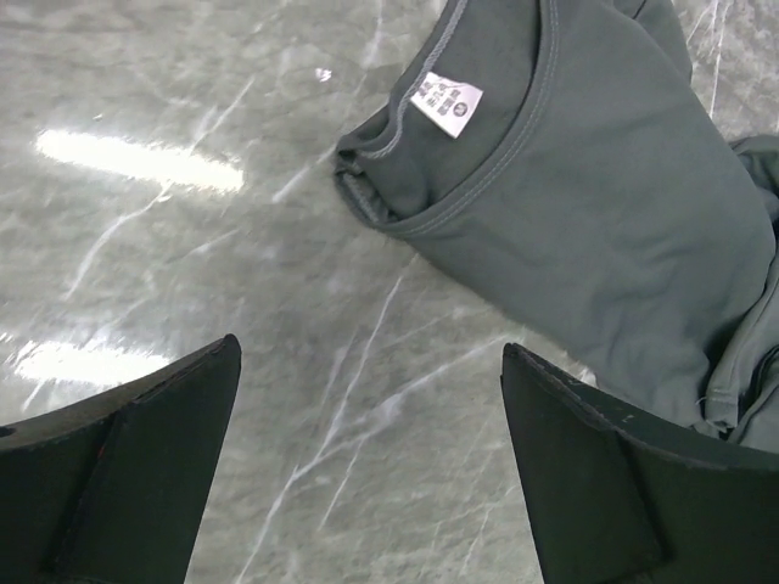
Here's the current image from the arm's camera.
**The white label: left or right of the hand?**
right

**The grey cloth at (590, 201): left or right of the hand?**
right

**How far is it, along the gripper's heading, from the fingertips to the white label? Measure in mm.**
153

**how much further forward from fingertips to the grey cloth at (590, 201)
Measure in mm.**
130

